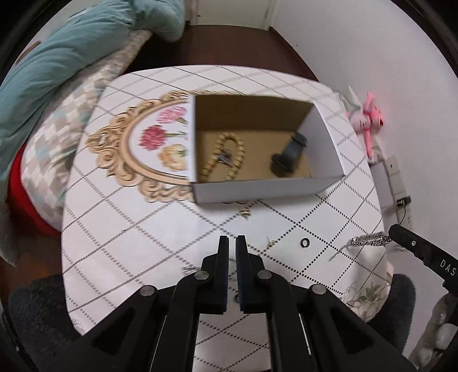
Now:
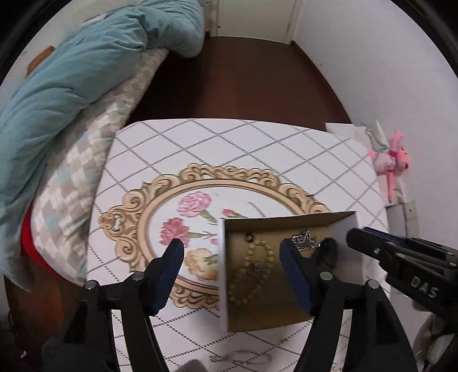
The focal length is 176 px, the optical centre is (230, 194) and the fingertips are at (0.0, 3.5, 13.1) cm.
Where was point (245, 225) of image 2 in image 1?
[215, 118]
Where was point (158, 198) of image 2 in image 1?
[141, 115]
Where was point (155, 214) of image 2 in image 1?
[137, 126]
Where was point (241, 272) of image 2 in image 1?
[212, 158]
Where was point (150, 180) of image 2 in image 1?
[135, 105]
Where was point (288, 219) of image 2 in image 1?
[254, 111]
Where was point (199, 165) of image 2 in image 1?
[178, 91]
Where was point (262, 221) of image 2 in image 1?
[230, 114]
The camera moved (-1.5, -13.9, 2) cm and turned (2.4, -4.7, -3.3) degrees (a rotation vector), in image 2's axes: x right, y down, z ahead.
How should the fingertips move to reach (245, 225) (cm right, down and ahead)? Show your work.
Same point in image 1: (215, 118)
Lens distortion: too large to triangulate
Depth ≈ 20.0 cm
Right of the camera = (x - centre x) * depth / focal length = (245 - 230) * 20.0 / 176 = 1.7 cm
Down from the camera = (y - centre y) * depth / focal length = (225 - 194) * 20.0 / 176 = 3.5 cm
From the fingertips = (right, down, depth) - fingertips = (1.7, 3.5, 20.0) - (0.0, 3.5, 13.1) = (1.7, 0.0, 6.9) cm
Would the fingertips close on that exact spot? no
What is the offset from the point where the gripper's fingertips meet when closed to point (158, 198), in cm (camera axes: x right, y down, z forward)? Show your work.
Same point in image 1: (141, 115)
Lens distortion: too large to triangulate
Depth ≈ 24.8 cm
Right of the camera ≈ -10.8 cm
Down from the camera ≈ 0.5 cm
From the fingertips = (right, down, depth) - fingertips = (-10.8, 0.5, 24.8) - (0.0, 3.5, 13.1) = (-10.8, -3.0, 11.7) cm
Would the fingertips close on that exact spot? no
